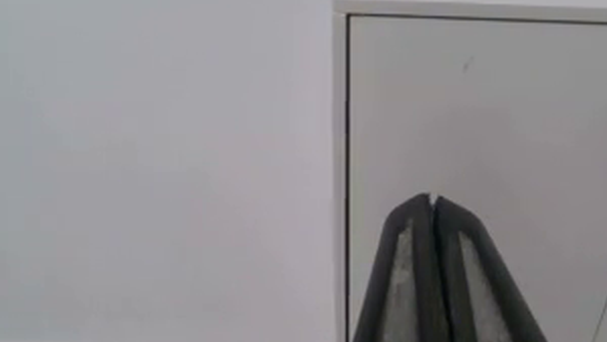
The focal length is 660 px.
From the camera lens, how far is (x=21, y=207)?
0.875 meters

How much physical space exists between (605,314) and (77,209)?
635mm

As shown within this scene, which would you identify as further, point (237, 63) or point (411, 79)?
point (237, 63)

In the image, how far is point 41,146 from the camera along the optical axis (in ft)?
2.692

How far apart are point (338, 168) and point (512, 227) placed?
148mm

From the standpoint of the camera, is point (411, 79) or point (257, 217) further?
point (257, 217)

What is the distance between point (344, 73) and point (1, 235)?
0.643 metres

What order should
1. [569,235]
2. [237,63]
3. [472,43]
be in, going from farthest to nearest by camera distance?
[237,63]
[569,235]
[472,43]

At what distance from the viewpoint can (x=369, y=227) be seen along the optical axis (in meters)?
0.506

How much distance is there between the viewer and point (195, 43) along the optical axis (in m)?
0.731

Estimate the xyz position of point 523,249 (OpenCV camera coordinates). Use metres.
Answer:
(0.176, 0.063, 0.516)

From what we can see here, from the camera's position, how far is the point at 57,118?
31.39 inches

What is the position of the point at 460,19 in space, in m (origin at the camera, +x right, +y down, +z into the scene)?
(0.098, -0.093, 0.418)

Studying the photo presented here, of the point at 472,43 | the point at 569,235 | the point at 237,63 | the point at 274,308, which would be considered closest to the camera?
the point at 472,43

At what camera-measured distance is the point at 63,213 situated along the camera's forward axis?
2.872 ft

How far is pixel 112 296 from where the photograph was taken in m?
0.951

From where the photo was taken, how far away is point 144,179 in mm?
833

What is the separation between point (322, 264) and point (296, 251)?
0.125ft

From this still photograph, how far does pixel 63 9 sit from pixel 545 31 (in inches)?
19.83

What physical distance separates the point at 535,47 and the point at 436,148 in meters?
0.095

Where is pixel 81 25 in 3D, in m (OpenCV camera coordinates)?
(-0.224, -0.146, 0.733)

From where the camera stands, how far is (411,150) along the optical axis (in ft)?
1.541

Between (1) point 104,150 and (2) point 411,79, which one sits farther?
(1) point 104,150
